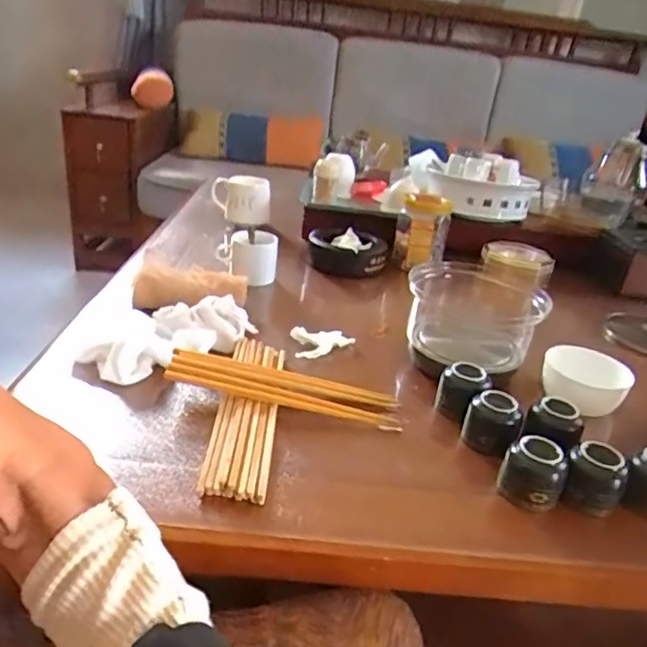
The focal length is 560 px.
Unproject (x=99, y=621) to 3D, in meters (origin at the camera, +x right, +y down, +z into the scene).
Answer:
(-0.101, 0.135, 0.255)

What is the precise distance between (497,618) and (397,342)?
1.098 feet

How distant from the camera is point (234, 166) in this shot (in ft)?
7.218

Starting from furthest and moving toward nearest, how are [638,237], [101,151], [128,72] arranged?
[128,72] → [101,151] → [638,237]

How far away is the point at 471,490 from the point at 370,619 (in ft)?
0.506

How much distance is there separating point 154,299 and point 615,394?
1.841 feet

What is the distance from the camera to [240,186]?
3.636 ft

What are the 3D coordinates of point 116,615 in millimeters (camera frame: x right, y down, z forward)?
(-94, 132, 255)

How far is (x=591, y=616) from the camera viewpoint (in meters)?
0.617

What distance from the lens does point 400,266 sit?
3.337 ft

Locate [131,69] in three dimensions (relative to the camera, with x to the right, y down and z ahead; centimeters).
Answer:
(-77.0, -101.6, 225.3)

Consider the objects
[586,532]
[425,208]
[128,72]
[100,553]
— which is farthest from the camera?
[128,72]

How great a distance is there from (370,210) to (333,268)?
225 mm

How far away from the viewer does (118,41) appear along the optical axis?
225.2 centimetres

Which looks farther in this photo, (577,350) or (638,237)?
(638,237)

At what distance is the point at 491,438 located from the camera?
55.1 cm

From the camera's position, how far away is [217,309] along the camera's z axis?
687 millimetres

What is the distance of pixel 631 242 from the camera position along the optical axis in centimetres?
103.3

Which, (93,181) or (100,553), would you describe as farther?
(93,181)

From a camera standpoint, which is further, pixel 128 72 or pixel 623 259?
pixel 128 72

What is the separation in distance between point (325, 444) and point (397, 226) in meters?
0.594

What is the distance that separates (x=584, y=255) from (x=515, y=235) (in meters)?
0.150

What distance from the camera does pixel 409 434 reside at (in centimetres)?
57.7
